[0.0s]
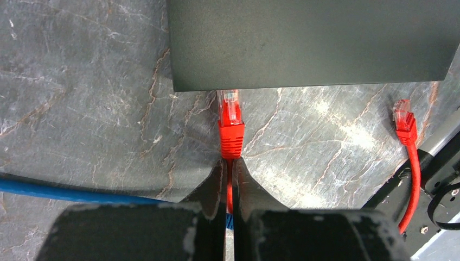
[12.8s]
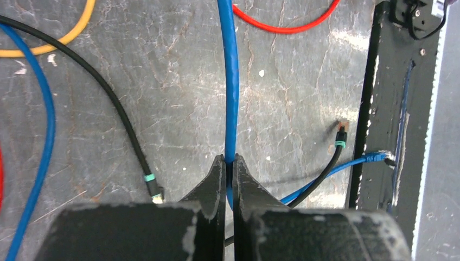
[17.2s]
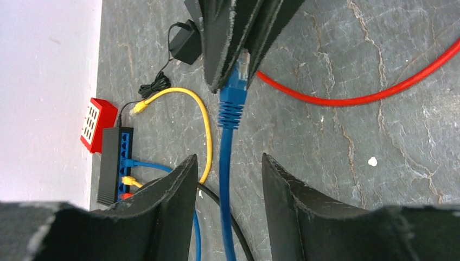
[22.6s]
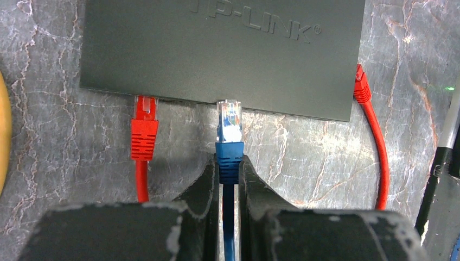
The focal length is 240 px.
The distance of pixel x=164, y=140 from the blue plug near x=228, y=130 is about 44 mm.
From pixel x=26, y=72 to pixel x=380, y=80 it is 244 mm.
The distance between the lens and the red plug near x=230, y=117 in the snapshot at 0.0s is 129 mm.
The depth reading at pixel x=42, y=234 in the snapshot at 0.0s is 140 mm.
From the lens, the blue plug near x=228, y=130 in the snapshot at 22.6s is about 122 mm away.
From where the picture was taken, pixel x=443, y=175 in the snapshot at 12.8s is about 369 mm away.
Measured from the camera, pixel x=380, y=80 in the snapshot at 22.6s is 201 mm away.
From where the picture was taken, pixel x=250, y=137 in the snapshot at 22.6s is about 162 mm away.
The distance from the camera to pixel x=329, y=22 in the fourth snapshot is 147 mm.
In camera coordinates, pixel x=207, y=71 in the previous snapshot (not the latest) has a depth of 133 mm.
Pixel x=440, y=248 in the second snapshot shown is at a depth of 371 mm.
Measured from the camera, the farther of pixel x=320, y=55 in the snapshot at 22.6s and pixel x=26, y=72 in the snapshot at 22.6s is pixel x=320, y=55 in the snapshot at 22.6s.
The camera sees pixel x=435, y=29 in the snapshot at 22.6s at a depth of 222 mm.
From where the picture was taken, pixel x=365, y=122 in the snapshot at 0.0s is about 172 mm away.
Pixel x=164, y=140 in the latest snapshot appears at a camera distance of 141 mm.
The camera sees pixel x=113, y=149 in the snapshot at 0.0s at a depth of 130 mm.
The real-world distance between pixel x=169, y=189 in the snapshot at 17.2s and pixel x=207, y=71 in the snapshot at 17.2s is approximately 71 mm.
